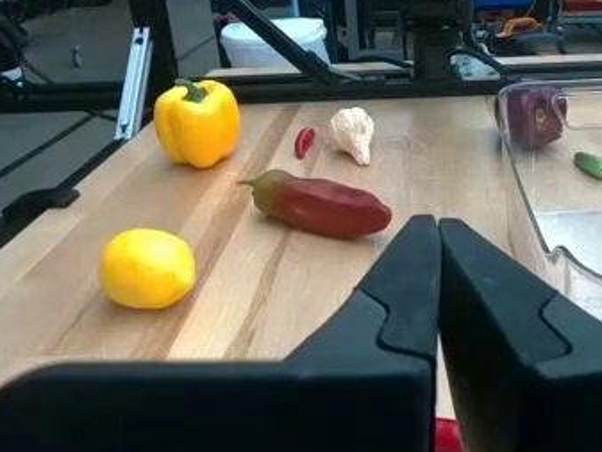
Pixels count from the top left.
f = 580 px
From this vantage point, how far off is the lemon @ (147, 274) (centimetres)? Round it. About 36 cm.
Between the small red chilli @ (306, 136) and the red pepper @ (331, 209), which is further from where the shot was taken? That's the small red chilli.
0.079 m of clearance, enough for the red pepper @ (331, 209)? Yes
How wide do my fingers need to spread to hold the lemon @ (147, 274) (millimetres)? It measures about 56 mm.
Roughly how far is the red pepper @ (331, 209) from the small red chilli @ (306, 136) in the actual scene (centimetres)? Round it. They're about 20 cm apart.
